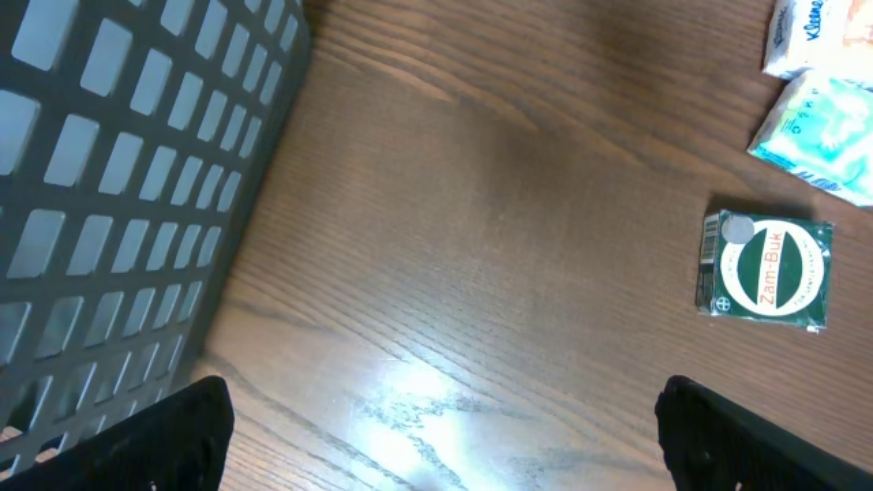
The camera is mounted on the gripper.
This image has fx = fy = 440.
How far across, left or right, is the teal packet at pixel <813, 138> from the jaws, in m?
Around 0.217 m right.

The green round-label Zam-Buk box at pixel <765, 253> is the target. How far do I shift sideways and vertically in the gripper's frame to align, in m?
The gripper should go 0.192 m right and 0.044 m down.

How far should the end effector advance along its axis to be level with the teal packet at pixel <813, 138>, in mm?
185 mm more.

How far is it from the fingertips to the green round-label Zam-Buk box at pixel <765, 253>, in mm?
Close to 253 mm.

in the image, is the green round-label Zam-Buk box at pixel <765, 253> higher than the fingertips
Yes.

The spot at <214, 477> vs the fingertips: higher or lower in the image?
The spot at <214, 477> is lower in the image.

